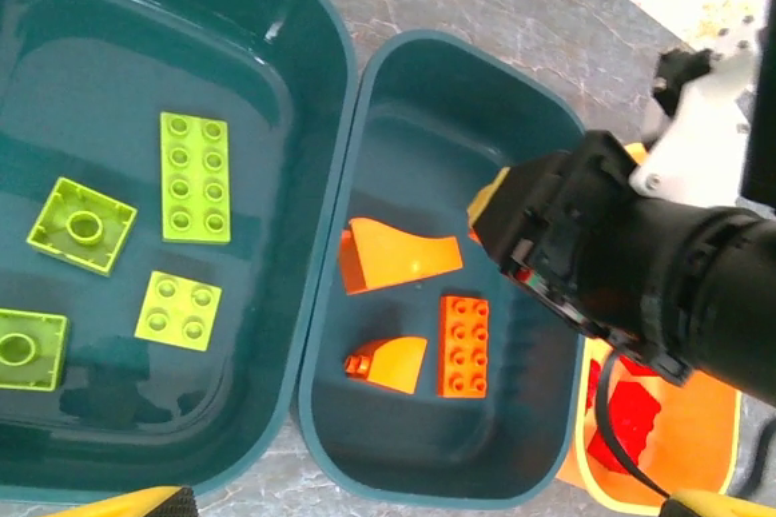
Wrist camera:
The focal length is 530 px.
Input: If a robot mixed up left and right and fetched what it thought was the right one of the yellow-green brick @ <179, 305> and the orange brick @ <464, 317> in this image, which would it bring, the orange brick @ <464, 317> or the yellow-green brick @ <179, 305>?
Output: the yellow-green brick
Input: To bring the orange brick @ <464, 317> toward the yellow-green brick @ <179, 305>, should the gripper drag it leftward in the image?
Output: yes
